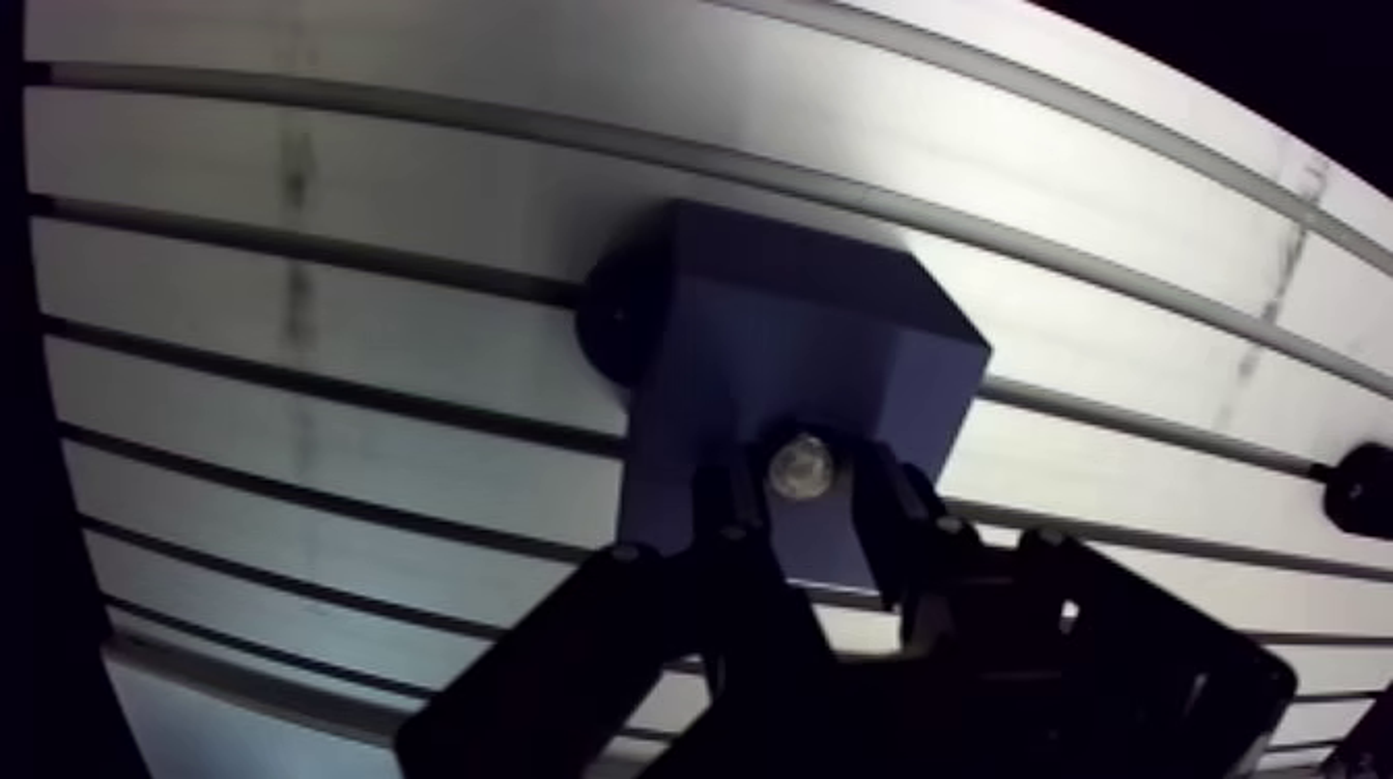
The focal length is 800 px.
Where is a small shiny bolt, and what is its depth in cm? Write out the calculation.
Location: (801, 467)
Endpoints: (778, 494), (825, 447)
Apparent size = sqrt((825 - 778)^2 + (494 - 447)^2) = 66 px
Actual size ≈ 1.5 cm
Depth = focal length * actual size / apparent size = 800 * 1.5 / 66 = 18.2 cm
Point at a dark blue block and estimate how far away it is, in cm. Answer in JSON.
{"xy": [815, 336], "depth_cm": 16.8}
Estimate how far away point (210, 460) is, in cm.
27.3
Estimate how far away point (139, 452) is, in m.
0.276
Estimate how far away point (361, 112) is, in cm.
21.6
